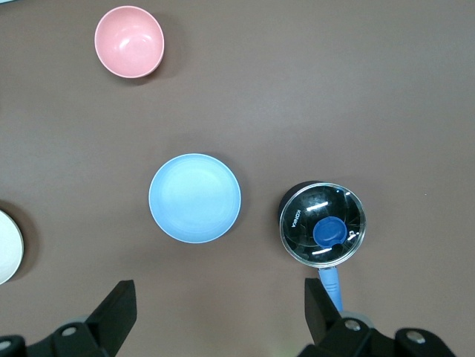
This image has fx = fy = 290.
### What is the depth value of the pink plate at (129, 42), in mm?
607 mm

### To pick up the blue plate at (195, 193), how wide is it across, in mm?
200 mm

